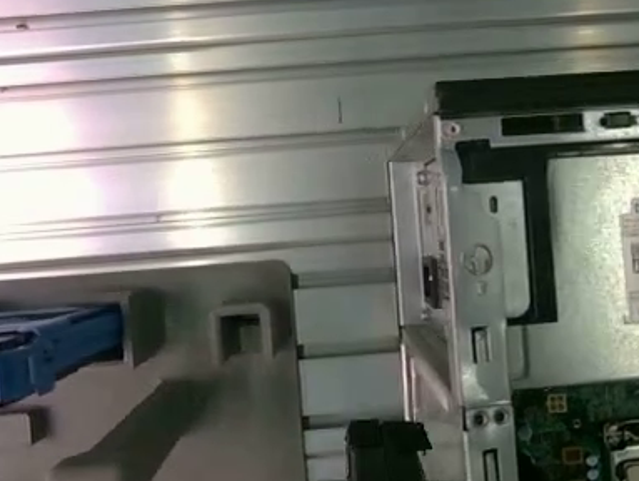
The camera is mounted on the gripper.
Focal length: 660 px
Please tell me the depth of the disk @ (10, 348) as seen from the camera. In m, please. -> around 0.231 m
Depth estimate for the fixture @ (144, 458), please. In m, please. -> around 0.277 m
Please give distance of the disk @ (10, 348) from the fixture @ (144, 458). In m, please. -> around 0.077 m
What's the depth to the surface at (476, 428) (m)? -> around 0.207 m
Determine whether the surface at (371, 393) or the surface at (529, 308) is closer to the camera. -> the surface at (529, 308)
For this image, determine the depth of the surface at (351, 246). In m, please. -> around 0.376 m
